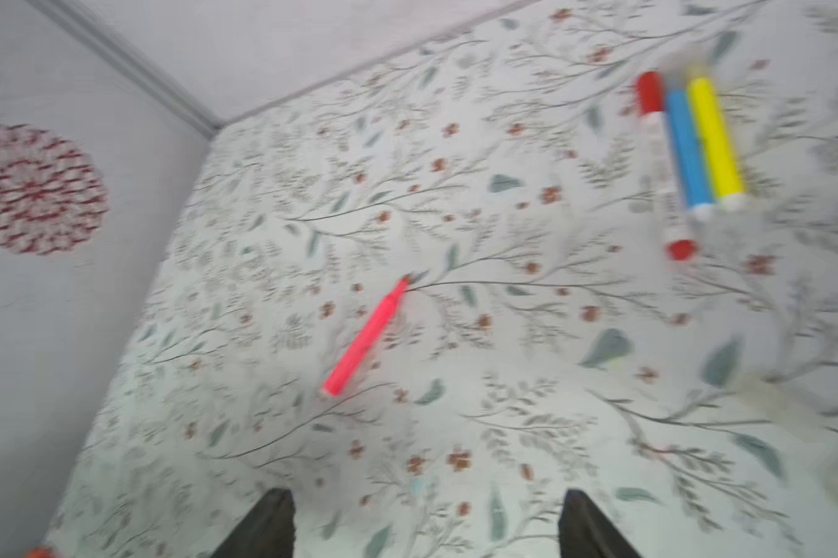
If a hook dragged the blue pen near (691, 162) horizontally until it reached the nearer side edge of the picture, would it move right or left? right
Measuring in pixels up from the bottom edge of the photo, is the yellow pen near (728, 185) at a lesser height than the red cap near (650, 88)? yes
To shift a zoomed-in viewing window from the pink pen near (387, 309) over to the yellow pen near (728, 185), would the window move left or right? right
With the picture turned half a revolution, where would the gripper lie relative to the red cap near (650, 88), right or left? right
